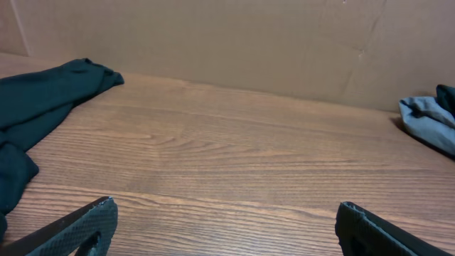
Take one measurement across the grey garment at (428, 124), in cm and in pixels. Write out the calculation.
True span ≈ 8.6 cm
Opposite edges: (421, 138), (439, 106)
Span in the image = sqrt((439 - 421)^2 + (138 - 106)^2) = 37 px
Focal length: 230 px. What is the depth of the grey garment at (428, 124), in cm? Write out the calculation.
Distance = focal length * true span / span in the image = 230 * 8.6 / 37 = 53.5 cm
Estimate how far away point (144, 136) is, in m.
0.38
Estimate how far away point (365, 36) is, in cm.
56.5
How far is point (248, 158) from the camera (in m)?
0.38
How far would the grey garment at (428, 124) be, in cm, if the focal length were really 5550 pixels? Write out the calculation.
Distance = focal length * true span / span in the image = 5550 * 8.6 / 37 = 1290.0 cm
